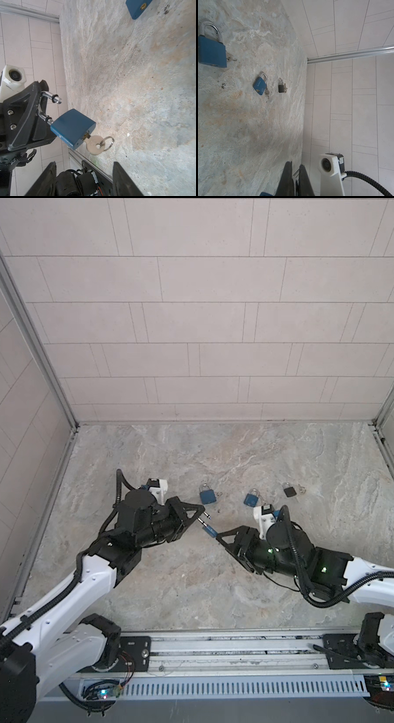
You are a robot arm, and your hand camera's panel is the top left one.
claw alignment to the blue padlock located at (73, 127) ... Left: 1 centimeter and up: 2 centimeters.
forward TCP travel left to the blue padlock located at (73, 127) ... 3 centimeters.
